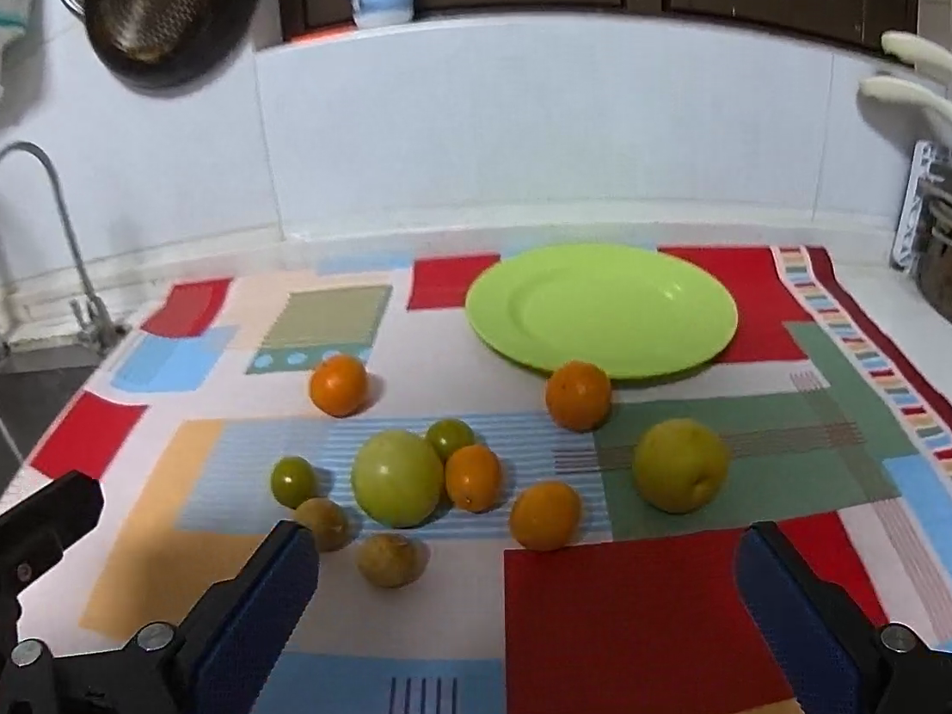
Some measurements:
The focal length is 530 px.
**Question:** In terms of distance to the camera, which is greater: the orange fruit at (544, 516) or the green plate at (630, 310)?
**Answer:** the green plate

**Question:** How wide is the orange fruit at (544, 516) where the fingers would close on it? In millimetres, please.
**Answer:** 33 mm

**Question:** What's the distance from my viewpoint to the faucet at (100, 334)? In millimetres, please.
**Answer:** 442 mm

